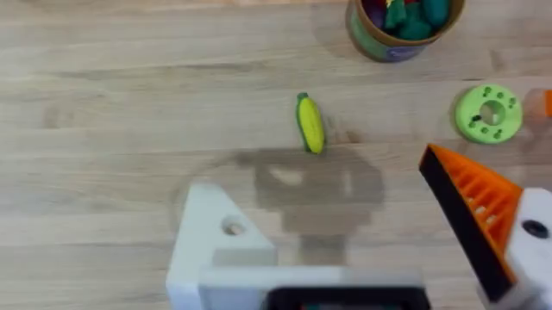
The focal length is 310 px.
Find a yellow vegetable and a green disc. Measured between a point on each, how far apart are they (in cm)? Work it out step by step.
Yellow vegetable: at (311, 123), depth ≈ 47.5 cm
Green disc: at (488, 112), depth ≈ 49.5 cm
Offset in the image plane ≈ 28.2 cm
Depth offset = 49.5 − 47.5 = 2.0 cm
Total distance = √(offset in the image plane² + depth offset²) = √(28.2² + 2.0²) = 28.3 cm
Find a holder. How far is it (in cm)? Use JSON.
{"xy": [379, 41], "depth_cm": 45.2}
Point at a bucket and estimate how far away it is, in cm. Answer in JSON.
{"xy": [401, 25], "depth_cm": 45.3}
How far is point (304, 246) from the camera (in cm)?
47.6
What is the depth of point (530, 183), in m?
0.475
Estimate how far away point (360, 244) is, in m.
0.472
